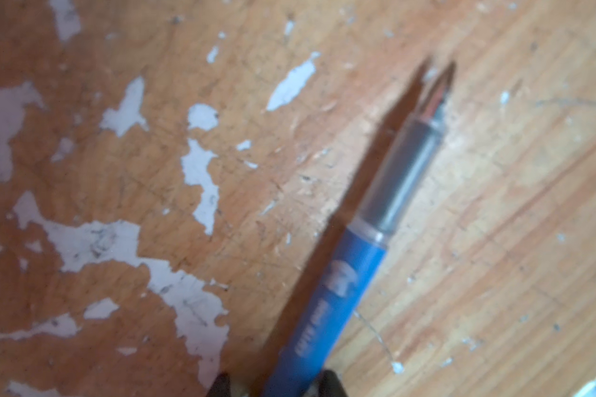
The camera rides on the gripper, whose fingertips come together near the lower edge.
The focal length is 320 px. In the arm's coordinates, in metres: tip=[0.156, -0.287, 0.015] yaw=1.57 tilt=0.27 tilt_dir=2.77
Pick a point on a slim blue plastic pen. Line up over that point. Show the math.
Slim blue plastic pen: pixel (325, 297)
Where the gripper would land: (267, 391)
Error right in the image ≈ 0.015 m
Error up in the image ≈ 0.030 m
Image right, in the arm's axes = (cos(yaw), sin(yaw)) = (cos(1.57), sin(1.57)) = (0.001, 1.000)
Image up, in the arm's axes = (-sin(yaw), cos(yaw)) = (-1.000, 0.001)
Move = error right * image right + error up * image up = 0.015 * (0.001, 1.000) + 0.030 * (-1.000, 0.001) = (-0.030, 0.015) m
New position = tip + move = (0.156, -0.287) + (-0.030, 0.015) = (0.126, -0.272) m
Distance to move = sqrt((-0.030)^2 + 0.015^2) = 0.034 m
Lined up before the move (within 0.02 m)? 0.034 >= 0.02, so no
